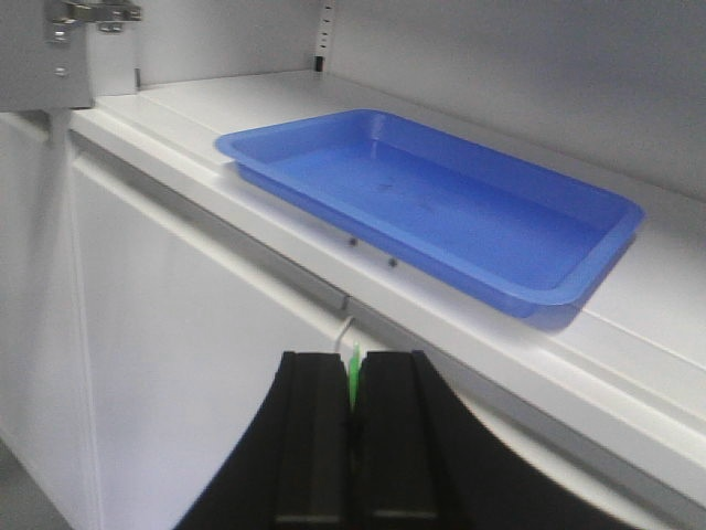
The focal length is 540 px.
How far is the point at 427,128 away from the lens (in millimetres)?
627

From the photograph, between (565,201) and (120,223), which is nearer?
(565,201)

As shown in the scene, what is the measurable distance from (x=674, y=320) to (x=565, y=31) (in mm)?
436

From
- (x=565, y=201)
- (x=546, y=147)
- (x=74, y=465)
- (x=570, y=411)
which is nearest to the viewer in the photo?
(x=570, y=411)

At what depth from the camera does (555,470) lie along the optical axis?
352 millimetres

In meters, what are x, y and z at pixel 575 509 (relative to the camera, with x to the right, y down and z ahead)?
(0.027, 0.032, 0.066)

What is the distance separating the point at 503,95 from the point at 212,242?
0.46 metres

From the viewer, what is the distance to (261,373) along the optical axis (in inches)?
20.36

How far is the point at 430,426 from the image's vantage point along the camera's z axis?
0.303 feet

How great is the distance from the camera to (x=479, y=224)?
1.594 ft

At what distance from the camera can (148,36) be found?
2.230 ft

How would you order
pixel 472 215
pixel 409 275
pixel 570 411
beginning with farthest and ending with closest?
1. pixel 472 215
2. pixel 409 275
3. pixel 570 411

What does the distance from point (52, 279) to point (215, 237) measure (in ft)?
1.28

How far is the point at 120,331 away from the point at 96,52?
329mm

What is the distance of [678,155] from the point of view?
65.1cm

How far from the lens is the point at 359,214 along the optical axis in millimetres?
402

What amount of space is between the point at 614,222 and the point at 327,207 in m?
0.28

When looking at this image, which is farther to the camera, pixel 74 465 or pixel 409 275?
pixel 74 465

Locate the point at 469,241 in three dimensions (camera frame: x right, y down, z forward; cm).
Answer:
(9.9, -0.4, 45.4)

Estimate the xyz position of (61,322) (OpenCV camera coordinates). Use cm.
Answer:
(-41.6, 11.2, 80.4)

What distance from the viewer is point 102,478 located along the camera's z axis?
34.29 inches

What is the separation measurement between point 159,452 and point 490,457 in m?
0.72

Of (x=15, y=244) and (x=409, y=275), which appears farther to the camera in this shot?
(x=15, y=244)
